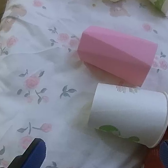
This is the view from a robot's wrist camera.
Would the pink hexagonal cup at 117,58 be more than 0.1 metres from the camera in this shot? Yep
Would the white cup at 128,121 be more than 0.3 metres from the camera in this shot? Nope
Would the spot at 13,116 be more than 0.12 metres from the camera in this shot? Yep
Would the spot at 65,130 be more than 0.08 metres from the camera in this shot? Yep
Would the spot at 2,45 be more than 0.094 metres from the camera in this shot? Yep
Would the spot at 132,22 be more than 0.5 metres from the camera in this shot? Nope
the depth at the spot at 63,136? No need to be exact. Around 0.18 metres
